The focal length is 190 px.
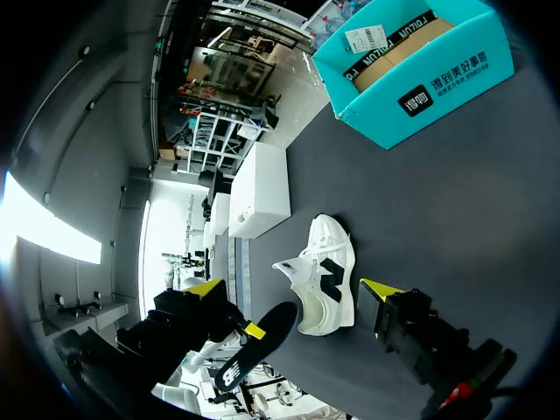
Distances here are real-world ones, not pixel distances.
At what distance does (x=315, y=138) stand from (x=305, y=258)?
40.5cm

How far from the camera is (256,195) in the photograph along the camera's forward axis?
0.602 m

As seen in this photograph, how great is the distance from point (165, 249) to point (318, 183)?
461.9 cm

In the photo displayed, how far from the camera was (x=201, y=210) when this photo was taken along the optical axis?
4.175 meters

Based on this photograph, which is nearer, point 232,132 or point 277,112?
point 277,112

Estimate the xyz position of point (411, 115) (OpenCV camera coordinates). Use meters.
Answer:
(0.209, -0.175, 0.239)

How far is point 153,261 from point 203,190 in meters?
2.317

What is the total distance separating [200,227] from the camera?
394.5cm

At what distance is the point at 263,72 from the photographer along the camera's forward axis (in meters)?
3.823

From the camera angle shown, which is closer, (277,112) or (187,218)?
(277,112)

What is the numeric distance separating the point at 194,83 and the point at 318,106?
244.9 centimetres

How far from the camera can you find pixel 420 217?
0.272m

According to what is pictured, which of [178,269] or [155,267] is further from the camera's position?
[155,267]

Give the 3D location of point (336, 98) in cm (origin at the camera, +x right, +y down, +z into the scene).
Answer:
(8.2, -22.3, 29.2)

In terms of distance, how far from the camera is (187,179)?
14.360ft

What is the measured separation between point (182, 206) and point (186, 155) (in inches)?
53.44

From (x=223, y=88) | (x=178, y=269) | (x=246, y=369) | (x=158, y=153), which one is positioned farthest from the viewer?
(x=158, y=153)

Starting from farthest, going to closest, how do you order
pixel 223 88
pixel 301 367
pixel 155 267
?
pixel 155 267 → pixel 223 88 → pixel 301 367

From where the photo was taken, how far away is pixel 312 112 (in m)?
2.083

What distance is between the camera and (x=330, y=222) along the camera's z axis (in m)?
0.421

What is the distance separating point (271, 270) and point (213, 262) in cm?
185.4

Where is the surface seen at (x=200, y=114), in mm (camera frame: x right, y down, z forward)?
(-1640, -1798, 2604)

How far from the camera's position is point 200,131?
10.121 feet
